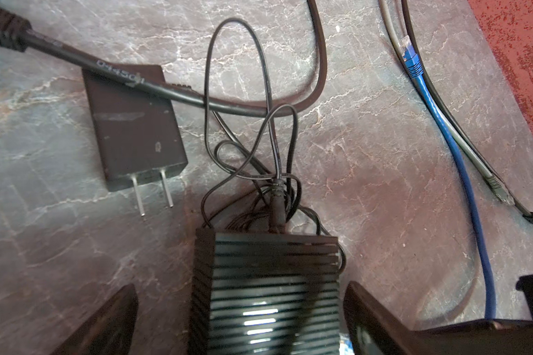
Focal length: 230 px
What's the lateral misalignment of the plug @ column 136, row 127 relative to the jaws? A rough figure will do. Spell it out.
Left by four centimetres
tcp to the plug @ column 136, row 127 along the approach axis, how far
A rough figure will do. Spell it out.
Four centimetres
